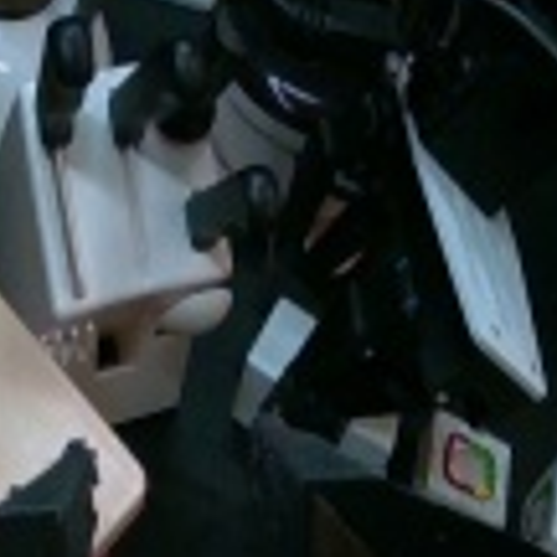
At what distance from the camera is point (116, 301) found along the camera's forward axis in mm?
287

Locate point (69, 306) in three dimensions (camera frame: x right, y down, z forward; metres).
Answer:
(-0.074, 0.008, 0.281)

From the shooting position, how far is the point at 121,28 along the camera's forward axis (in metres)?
0.523

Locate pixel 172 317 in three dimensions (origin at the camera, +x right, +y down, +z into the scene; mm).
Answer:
(-41, 11, 307)

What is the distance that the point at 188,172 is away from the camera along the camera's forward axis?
30.2 cm

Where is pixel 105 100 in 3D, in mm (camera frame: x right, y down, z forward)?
(-63, -49, 293)

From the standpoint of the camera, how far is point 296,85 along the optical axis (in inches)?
16.79

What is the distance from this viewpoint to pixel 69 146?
0.285 metres

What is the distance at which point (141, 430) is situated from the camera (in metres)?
0.385

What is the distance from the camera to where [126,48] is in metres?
0.515

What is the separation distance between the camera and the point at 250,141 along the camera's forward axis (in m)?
0.442

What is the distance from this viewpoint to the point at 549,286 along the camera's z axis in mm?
501
